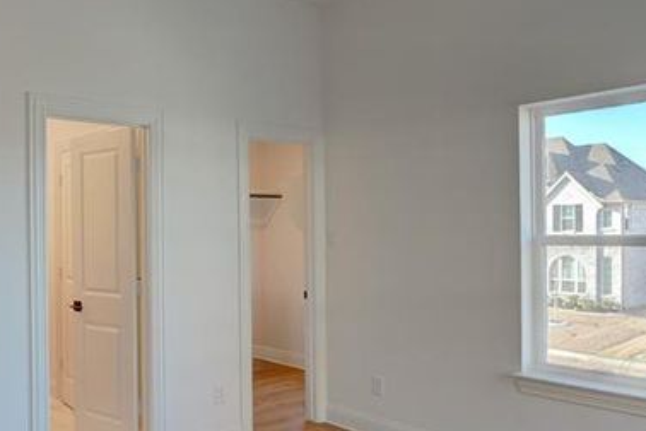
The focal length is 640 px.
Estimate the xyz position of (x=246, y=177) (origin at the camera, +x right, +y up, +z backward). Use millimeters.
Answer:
(-542, 257, -4320)

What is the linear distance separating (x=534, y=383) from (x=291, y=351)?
3609mm

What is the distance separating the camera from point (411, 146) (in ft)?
14.1

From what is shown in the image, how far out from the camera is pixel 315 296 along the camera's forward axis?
476 cm

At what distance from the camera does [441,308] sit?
13.5 feet

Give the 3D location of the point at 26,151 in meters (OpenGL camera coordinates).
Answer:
(-1.59, 0.34, -3.25)

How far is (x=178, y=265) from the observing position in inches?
155

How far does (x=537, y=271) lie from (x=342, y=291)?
143 cm

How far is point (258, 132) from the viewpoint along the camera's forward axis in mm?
4444

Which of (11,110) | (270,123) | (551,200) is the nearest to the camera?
(11,110)

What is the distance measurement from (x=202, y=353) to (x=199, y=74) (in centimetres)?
180

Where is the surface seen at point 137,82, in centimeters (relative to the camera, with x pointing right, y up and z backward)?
(-113, 79, -375)

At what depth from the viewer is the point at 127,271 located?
387 cm

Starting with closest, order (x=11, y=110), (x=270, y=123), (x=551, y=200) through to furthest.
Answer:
(x=11, y=110)
(x=551, y=200)
(x=270, y=123)

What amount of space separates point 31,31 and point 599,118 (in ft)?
10.1

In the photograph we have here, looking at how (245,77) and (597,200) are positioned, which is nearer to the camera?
(597,200)

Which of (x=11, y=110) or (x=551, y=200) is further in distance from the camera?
(x=551, y=200)

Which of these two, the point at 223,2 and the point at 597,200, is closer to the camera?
the point at 597,200

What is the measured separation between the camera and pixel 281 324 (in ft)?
23.0

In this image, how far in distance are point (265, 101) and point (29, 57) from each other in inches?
65.6

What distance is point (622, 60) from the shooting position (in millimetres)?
3407

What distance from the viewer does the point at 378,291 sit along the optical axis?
4.47m

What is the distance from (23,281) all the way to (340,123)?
8.21ft
